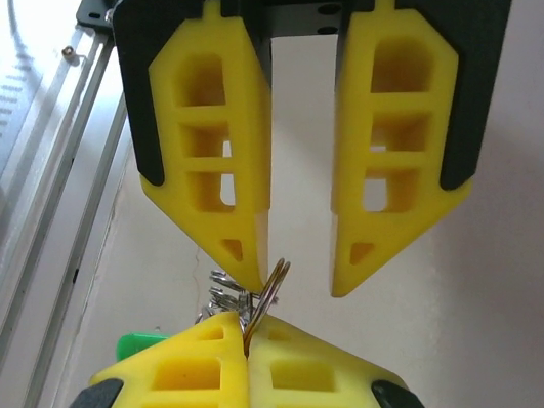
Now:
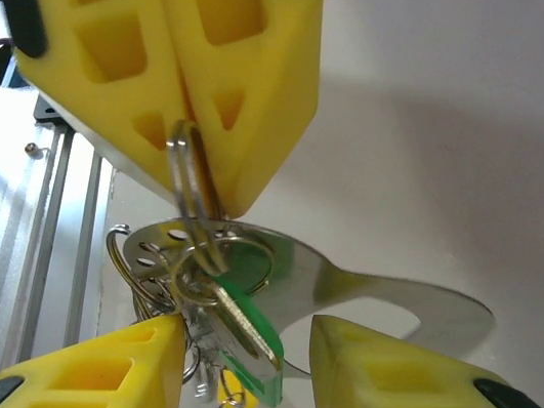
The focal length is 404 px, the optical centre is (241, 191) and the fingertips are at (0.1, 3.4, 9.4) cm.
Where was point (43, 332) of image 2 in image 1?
[53, 238]
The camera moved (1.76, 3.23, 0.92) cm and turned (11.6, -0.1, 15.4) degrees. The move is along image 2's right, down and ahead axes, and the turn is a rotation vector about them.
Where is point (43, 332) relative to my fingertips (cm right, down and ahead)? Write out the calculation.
Same point in image 1: (53, 238)
Lens distortion: small
With the camera's turn undone = (53, 238) rotated by (-11.6, 0.1, -15.4) degrees = (75, 375)
Disparity in y = 375 - 332 = 43 px
Pixels from centre = 375 - 191 = 184 px
Depth = (focal length * move down - pixels from centre * move ahead) / disparity = (404 * 3.23 - 184 * 0.92) / 43 = (1304.92 - 169.28) / 43 = 1135.64 / 43 = 26.4 cm
Right of the camera ~ -13.1 cm
Down from the camera ~ 9.3 cm
Offset = (right, down, depth) - fingertips = (-13.1, 9.3, 26.4) - (0.1, 3.4, 9.4) = (-13.2, 5.9, 17.0) cm
Is that point where the fingertips would close? no
